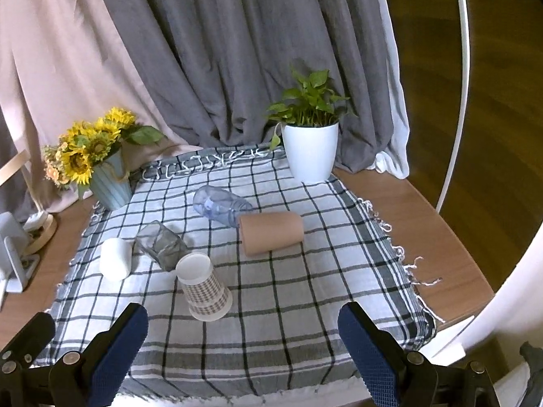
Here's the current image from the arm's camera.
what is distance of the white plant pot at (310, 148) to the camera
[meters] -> 0.532 m
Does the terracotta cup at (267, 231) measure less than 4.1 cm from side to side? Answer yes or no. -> No
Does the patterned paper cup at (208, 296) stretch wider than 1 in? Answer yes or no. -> Yes
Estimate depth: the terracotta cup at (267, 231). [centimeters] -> 42.4 cm
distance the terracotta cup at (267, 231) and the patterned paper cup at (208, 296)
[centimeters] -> 15.1 cm
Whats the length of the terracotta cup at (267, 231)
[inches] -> 4.4 in
